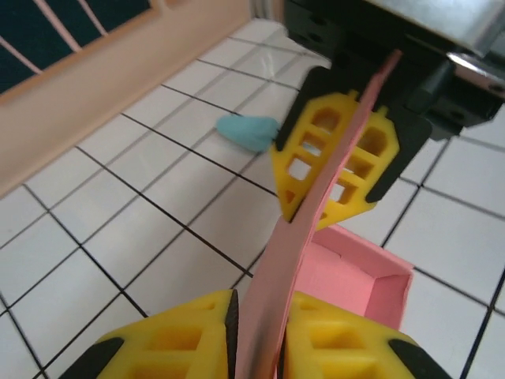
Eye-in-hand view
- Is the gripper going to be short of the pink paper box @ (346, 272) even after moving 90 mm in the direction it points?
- Yes.
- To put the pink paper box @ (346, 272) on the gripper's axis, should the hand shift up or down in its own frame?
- Down.
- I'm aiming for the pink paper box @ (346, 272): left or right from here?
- Right.
